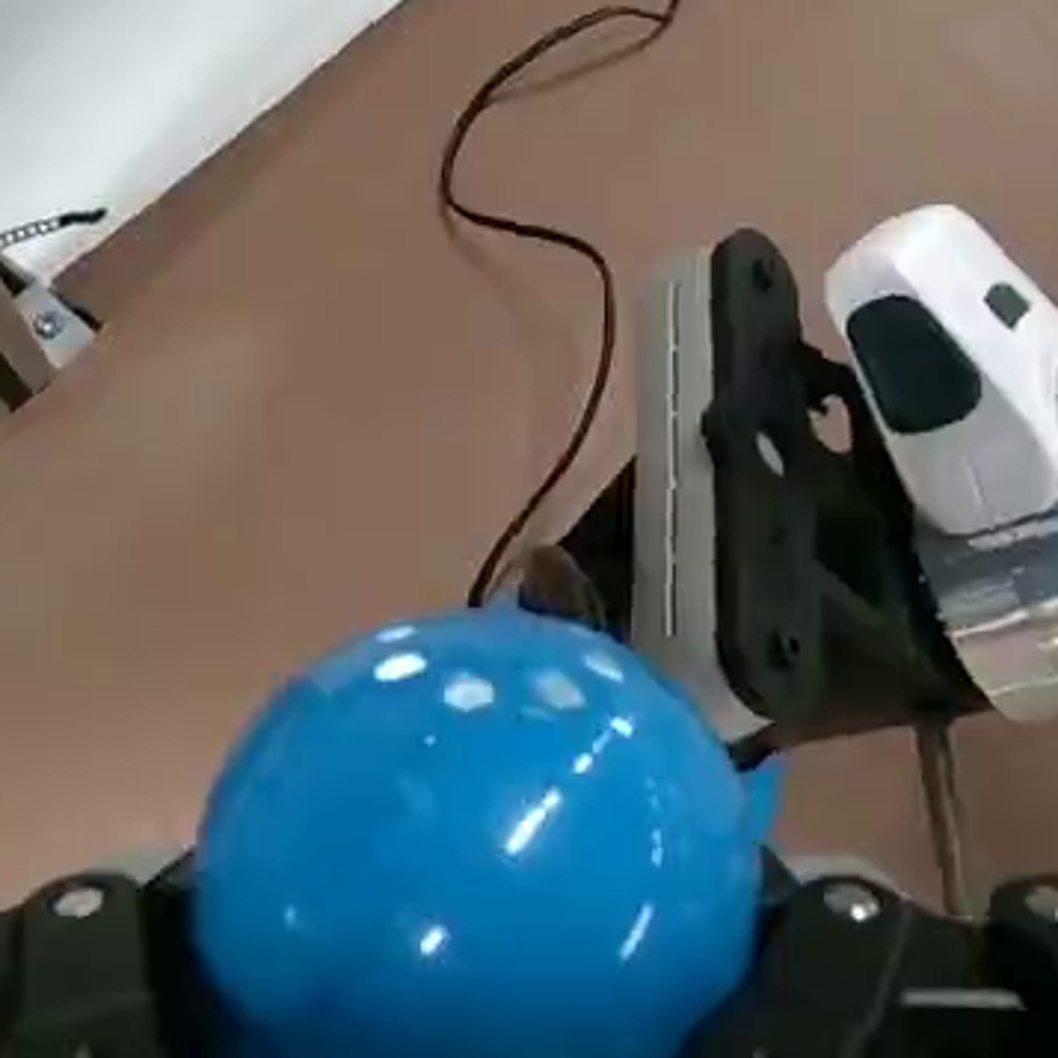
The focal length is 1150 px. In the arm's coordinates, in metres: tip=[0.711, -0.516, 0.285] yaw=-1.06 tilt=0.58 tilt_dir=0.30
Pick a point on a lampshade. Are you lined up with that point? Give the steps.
Lampshade: pixel (478, 843)
Going straight down, the gripper lands at: (507, 783)
Offset right in the picture: about -0.006 m
Offset up in the picture: about -0.011 m
Picture right, in the arm's axes = (cos(yaw), sin(yaw)) = (cos(-1.06), sin(-1.06)) = (0.489, -0.872)
Picture up, in the arm's axes = (-sin(yaw), cos(yaw)) = (0.872, 0.489)
Move = offset right * picture right + offset up * picture up = -0.006 * (0.489, -0.872) + (-0.011) * (0.872, 0.489) = (-0.013, 0.000) m
Goal = tip + move = (0.711, -0.516) + (-0.013, 0.000) = (0.698, -0.516) m
Distance to move = sqrt((-0.013)^2 + 0.000^2) = 0.013 m
Lined up (within 0.02 m)? 0.013 < 0.02, so yes
